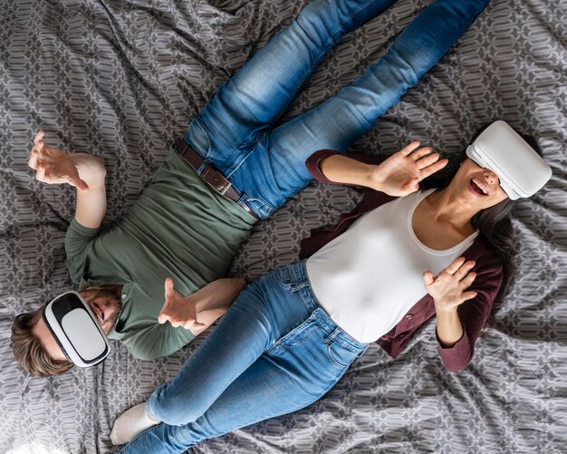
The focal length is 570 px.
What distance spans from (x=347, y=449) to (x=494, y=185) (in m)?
0.85

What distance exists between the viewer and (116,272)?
1645mm

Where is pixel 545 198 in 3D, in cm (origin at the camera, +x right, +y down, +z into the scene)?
(70, -8, 154)

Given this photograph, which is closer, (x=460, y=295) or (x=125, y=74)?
(x=460, y=295)

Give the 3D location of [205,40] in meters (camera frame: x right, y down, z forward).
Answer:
(-0.25, -0.60, 1.83)

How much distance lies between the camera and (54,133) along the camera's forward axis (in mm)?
1833

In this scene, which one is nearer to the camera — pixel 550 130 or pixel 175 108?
pixel 550 130

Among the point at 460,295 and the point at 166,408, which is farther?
the point at 166,408

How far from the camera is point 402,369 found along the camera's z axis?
1.64 m

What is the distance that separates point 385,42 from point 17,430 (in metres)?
1.63

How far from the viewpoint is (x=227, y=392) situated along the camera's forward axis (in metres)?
1.59

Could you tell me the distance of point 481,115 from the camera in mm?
1605

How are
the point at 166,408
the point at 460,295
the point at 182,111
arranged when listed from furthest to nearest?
the point at 182,111 → the point at 166,408 → the point at 460,295

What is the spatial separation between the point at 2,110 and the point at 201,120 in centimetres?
68

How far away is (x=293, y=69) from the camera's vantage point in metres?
1.65

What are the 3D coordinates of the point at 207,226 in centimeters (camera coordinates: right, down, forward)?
(-22, 0, 169)

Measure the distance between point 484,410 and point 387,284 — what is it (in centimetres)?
49

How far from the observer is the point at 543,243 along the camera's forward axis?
153cm

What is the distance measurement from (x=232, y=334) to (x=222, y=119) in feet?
2.01

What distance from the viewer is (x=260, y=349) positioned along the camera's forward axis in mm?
1531

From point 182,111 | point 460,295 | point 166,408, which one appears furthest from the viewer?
point 182,111

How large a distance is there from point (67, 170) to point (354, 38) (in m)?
0.92

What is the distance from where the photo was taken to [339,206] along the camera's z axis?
172 cm
